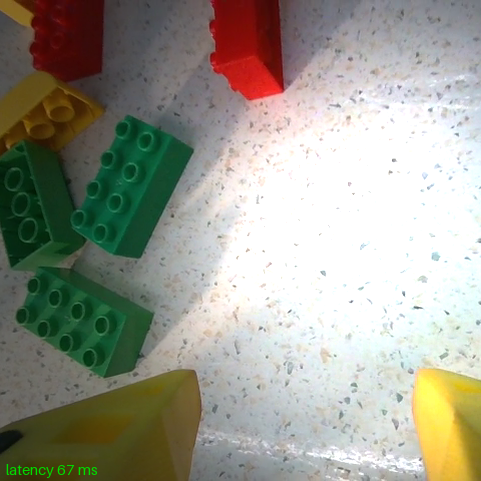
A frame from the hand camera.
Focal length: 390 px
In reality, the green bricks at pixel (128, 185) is 35 mm wide.
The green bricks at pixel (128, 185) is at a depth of 186 mm.
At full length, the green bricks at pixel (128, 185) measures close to 63 mm.
